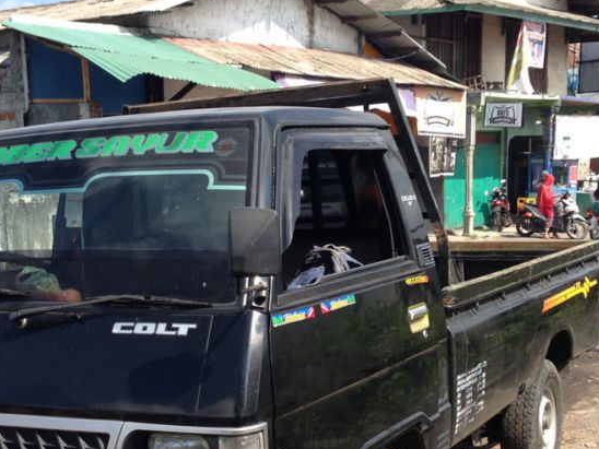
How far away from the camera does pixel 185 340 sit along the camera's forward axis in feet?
9.09

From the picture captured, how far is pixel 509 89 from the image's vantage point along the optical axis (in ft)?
77.8

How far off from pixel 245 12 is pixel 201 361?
13.2 m

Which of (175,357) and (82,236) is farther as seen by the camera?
(82,236)

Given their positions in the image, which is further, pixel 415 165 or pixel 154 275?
pixel 415 165

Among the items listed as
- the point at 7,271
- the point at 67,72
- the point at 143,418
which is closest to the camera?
the point at 143,418

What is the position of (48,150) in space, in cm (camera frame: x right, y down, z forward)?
(-98, -29, 358)

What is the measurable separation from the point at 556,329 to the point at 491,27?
19869 mm

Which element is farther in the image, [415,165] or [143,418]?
[415,165]

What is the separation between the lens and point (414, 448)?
3732 millimetres

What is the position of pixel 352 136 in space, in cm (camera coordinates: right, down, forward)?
(22, -36, 387)

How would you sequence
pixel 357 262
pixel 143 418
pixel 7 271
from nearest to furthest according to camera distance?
pixel 143 418, pixel 7 271, pixel 357 262

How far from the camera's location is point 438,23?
23.3 metres

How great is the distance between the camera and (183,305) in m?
2.89

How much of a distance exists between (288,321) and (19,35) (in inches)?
416

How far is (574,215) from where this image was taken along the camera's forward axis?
2010cm

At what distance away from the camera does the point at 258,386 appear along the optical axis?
106 inches

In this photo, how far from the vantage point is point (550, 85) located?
27340 millimetres

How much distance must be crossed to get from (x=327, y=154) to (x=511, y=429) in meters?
2.15

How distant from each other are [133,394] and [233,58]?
1122 centimetres

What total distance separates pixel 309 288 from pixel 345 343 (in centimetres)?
25

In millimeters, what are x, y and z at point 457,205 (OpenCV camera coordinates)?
(3885, -444, 23000)

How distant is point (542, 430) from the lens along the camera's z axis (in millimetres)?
5580
